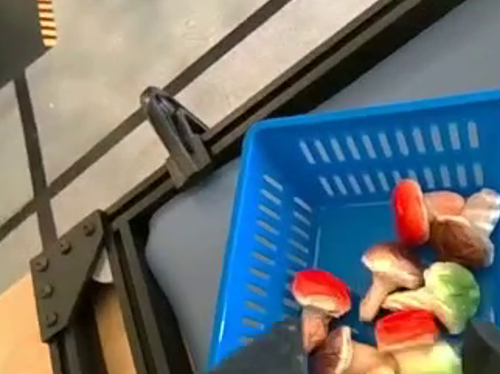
The blue basket located at <353, 135>: how far above or below the gripper axis, as the wrist camera sees it?
Answer: 33mm up
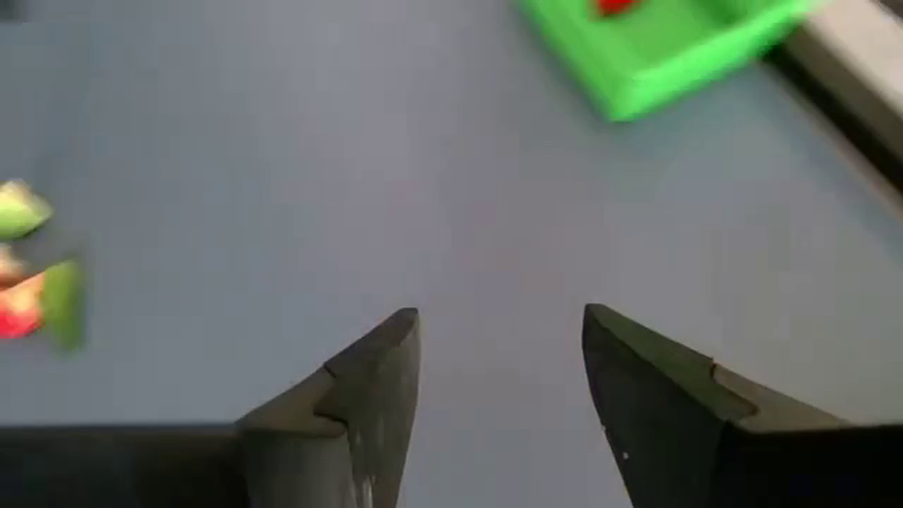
The green basket located at <663, 41>: how far above or below the gripper axis, as the wrist camera sees it?
Answer: 80mm up
